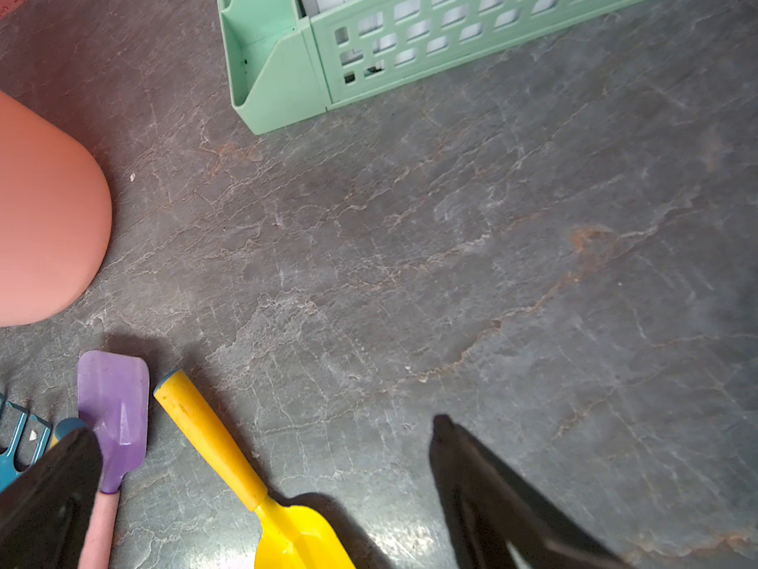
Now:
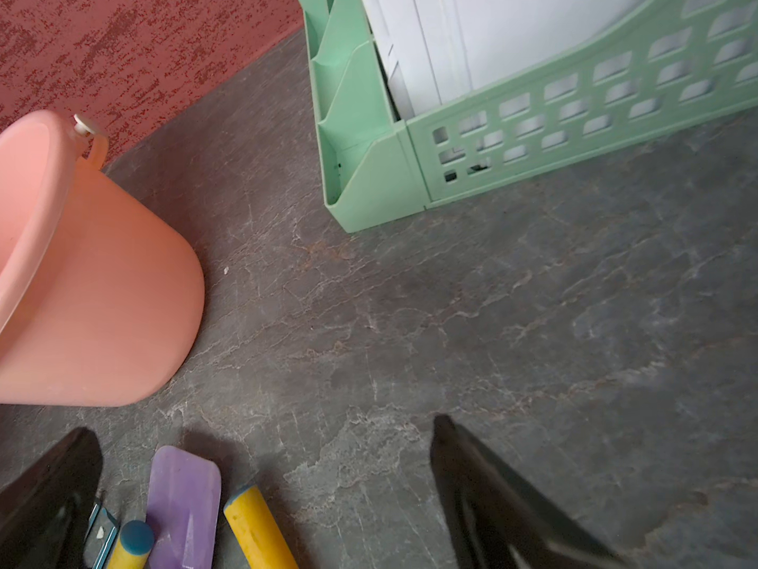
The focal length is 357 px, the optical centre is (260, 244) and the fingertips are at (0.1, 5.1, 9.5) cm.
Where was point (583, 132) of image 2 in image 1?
[459, 38]
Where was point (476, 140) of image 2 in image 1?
[373, 42]
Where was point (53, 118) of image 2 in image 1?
out of view
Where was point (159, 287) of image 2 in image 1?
[58, 200]
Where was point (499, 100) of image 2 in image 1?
[394, 2]
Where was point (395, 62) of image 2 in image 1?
out of view
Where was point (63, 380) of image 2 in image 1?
out of view
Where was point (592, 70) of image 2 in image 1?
out of view
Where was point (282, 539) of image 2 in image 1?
[207, 406]
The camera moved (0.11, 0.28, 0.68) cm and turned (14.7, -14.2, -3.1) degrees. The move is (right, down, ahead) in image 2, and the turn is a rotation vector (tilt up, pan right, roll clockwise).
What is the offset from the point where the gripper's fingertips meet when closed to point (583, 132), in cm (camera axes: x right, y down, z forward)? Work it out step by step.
Match in image 1: (459, 38)
Lens distortion: small, but non-square pixels can throw off triangulation
Estimated depth ≈ 21.0 cm
Right of the camera ≈ 19.1 cm
Down from the camera ≈ -6.2 cm
From the fingertips = (right, down, depth) - fingertips = (19.1, -6.2, 21.0) - (0.1, 5.1, 9.5) = (19.0, -11.3, 11.5) cm
Is that point where the fingertips would close? no
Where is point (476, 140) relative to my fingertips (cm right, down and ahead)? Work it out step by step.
Match in image 1: (373, 42)
Lens distortion: small
Without the rotation = (373, 42) rotated by (-14.7, 14.2, 3.1) degrees = (471, 143)
Parallax in x = 471 - 476 = -5 px, too small to triangulate
Estimated depth ≈ 21.4 cm
Right of the camera ≈ 13.0 cm
Down from the camera ≈ -5.8 cm
From the fingertips = (right, down, depth) - fingertips = (13.0, -5.8, 21.4) - (0.1, 5.1, 9.5) = (12.9, -10.9, 11.9) cm
Is that point where the fingertips would close? no
